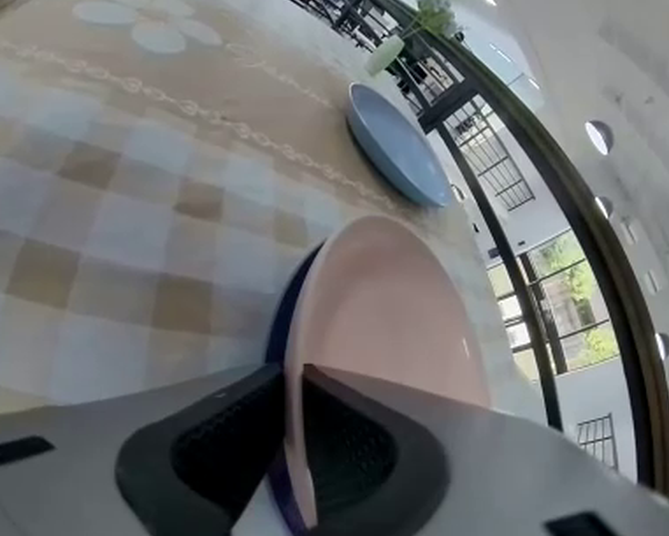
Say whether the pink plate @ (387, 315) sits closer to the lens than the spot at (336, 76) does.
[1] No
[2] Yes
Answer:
[2] Yes
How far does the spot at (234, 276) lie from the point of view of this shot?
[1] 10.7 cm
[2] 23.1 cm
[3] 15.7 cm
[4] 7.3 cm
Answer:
[3] 15.7 cm
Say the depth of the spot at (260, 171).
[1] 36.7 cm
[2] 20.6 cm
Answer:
[2] 20.6 cm
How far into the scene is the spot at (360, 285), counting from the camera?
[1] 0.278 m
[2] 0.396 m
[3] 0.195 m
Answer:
[3] 0.195 m
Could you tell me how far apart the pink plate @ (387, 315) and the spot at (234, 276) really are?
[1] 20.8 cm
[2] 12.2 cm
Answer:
[2] 12.2 cm
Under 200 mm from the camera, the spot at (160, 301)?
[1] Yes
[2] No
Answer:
[1] Yes
